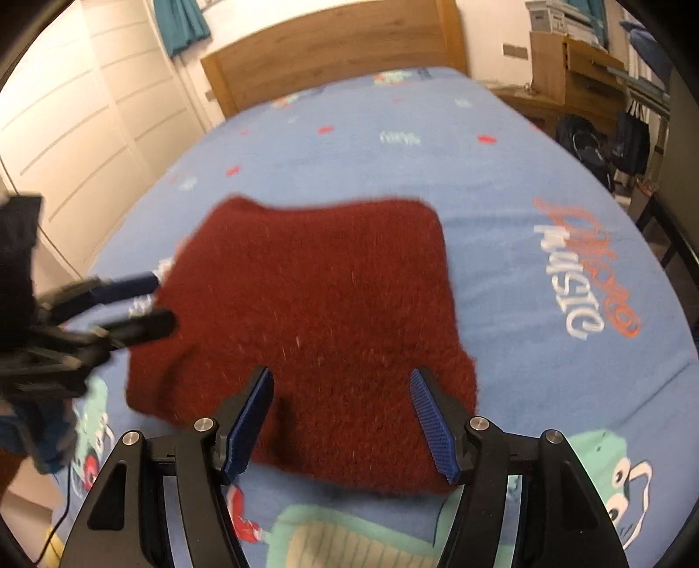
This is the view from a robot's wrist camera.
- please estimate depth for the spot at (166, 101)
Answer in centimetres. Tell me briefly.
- From the lens, the spot at (166, 101) is about 115.3cm away.
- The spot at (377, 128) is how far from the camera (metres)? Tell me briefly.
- The spot at (377, 128) sits 0.540m from the camera.
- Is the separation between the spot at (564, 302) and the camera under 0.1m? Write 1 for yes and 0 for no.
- 0
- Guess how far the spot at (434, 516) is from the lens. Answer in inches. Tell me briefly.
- In camera coordinates, the spot at (434, 516) has a depth of 5.0in.
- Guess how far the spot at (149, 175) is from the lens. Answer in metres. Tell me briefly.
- The depth of the spot at (149, 175) is 1.188m.
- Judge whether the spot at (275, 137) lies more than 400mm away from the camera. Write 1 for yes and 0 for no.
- 1
